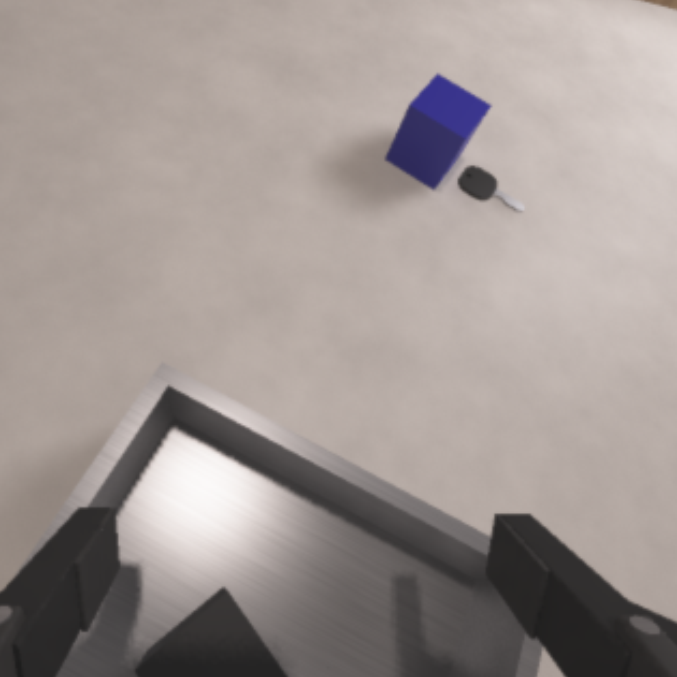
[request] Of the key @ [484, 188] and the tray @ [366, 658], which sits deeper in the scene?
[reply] the key
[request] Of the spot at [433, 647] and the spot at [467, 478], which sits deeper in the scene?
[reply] the spot at [467, 478]
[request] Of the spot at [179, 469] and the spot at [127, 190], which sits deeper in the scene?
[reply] the spot at [127, 190]
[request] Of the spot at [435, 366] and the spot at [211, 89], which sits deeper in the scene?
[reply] the spot at [211, 89]
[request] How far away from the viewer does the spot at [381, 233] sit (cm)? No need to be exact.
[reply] 31 cm
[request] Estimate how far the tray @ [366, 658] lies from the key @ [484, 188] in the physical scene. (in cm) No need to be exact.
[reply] 30 cm
